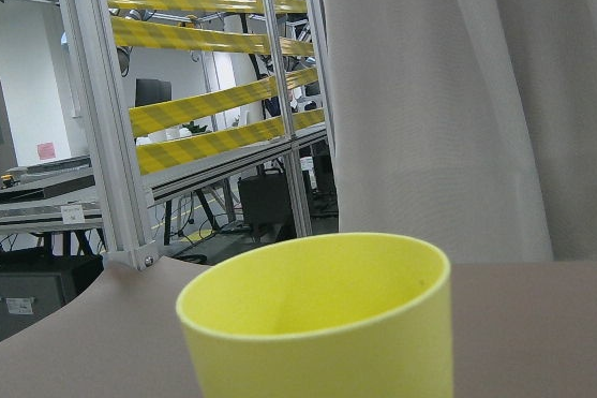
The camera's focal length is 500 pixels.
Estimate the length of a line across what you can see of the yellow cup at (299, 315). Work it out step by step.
Physical size ≈ 6.9 cm
Endpoints: (178, 315), (449, 315)
Size in pixels = 449 - 178 = 271 px
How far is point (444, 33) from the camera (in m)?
0.889
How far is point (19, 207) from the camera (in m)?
1.492
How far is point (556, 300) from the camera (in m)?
0.287
